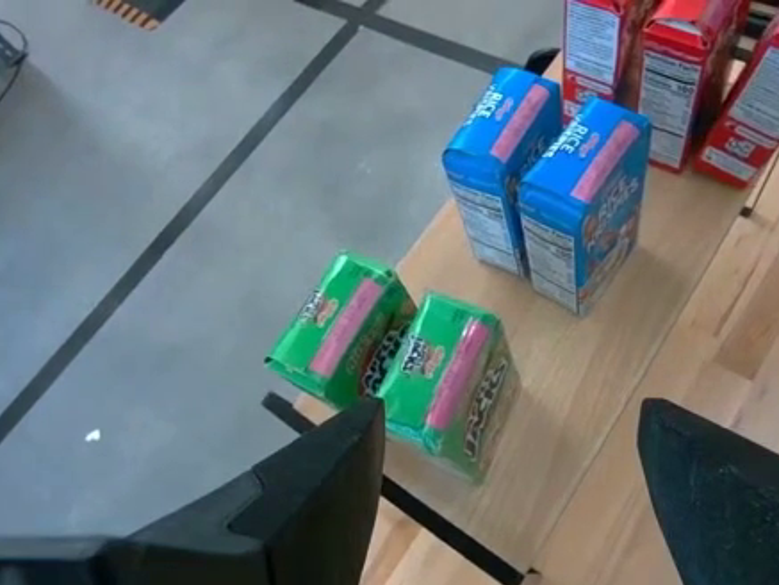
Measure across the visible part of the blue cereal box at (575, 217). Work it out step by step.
Actual size ≈ 12.4 cm
Edge pixels: (532, 280), (644, 119)
Apparent size = √((644 - 532)² + (280 - 119)²) = 196 px
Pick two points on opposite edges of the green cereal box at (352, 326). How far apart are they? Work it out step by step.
Actual size ≈ 7.5 cm
Edge pixels: (308, 393), (390, 270)
Apparent size = √((390 - 308)² + (393 - 270)²) = 148 px
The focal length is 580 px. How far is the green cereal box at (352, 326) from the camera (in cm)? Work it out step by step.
Depth = focal length · actual size / apparent size = 580 · 7.5 / 148 = 29.4 cm
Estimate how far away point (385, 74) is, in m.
1.96
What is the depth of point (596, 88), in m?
0.41
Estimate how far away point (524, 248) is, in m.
0.38
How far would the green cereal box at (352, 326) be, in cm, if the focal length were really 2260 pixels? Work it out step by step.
Depth = focal length · actual size / apparent size = 2260 · 7.5 / 148 = 114.5 cm
